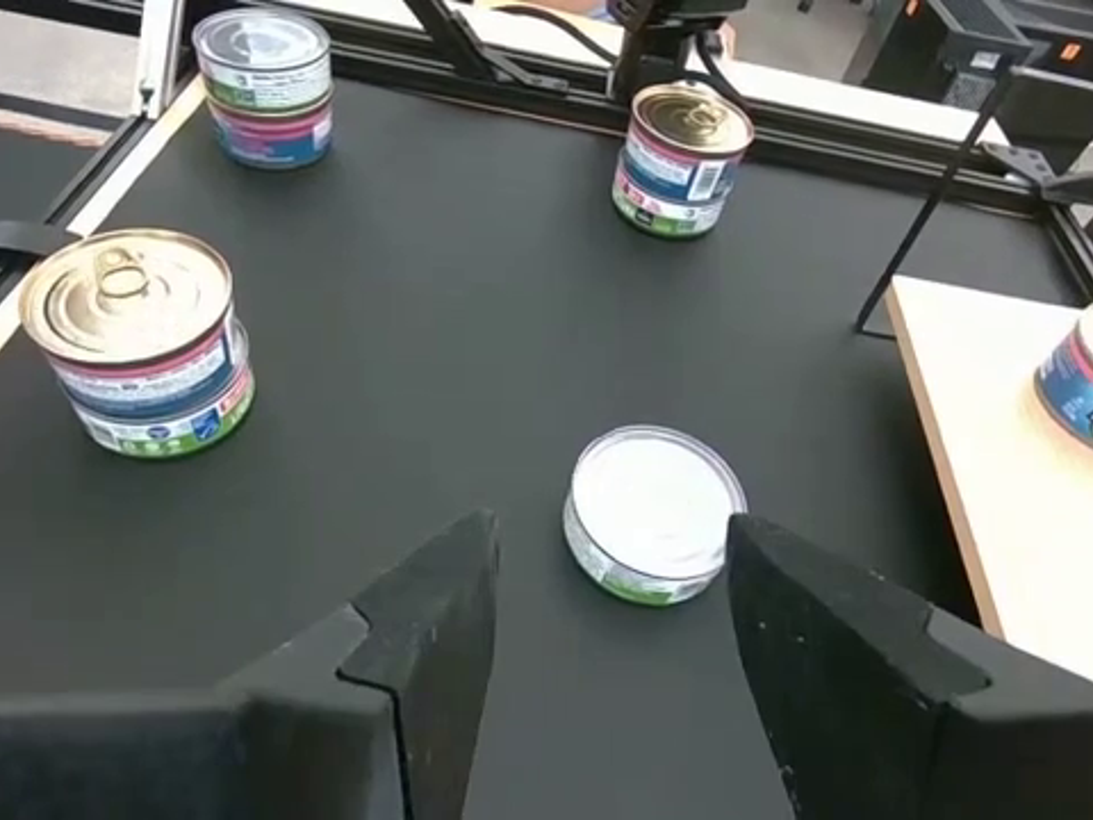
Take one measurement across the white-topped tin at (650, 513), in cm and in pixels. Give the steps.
True size ≈ 8.9 cm
Edges: (617, 598), (681, 434)
Size in pixels = √((681 − 617)² + (598 − 434)²) = 176 px
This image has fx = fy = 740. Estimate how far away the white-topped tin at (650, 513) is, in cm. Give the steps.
Depth = focal length × true size ÷ size in pixels = 740 × 8.9 ÷ 176 = 37.4 cm
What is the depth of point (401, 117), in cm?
58.2
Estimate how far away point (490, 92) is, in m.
0.609
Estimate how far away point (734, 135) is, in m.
0.502
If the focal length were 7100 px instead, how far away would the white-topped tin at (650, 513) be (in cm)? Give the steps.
Depth = focal length × true size ÷ size in pixels = 7100 × 8.9 ÷ 176 = 359.0 cm
